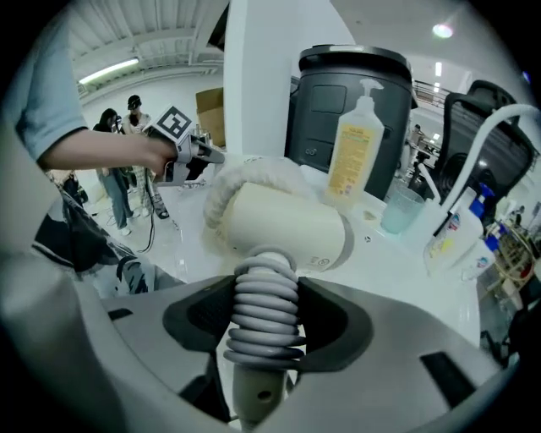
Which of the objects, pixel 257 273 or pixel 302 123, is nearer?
pixel 257 273

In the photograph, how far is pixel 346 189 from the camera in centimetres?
29.2

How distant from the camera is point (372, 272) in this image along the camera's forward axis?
240mm

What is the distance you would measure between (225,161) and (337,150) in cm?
28.3

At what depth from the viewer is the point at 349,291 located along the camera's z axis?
70mm

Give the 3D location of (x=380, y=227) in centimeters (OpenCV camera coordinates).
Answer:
(27.3, 3.3, 25.8)

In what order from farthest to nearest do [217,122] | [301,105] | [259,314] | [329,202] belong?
[217,122], [301,105], [329,202], [259,314]

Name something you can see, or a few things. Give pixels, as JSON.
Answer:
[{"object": "grey coiled cord", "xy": [265, 309]}, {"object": "hair dryer", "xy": [283, 228]}]

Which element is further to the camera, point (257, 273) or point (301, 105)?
point (301, 105)

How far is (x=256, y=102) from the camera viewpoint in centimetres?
41.5

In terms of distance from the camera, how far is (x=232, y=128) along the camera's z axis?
51.9 cm

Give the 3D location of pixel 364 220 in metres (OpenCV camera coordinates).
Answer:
(0.239, 0.014, 0.282)

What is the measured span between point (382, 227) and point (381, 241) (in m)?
0.035

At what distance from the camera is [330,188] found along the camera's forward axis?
0.328 m

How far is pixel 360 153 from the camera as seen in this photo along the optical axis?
0.744 ft

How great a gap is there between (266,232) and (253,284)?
0.141 feet

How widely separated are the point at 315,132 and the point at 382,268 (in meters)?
0.585

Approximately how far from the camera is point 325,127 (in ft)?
1.546
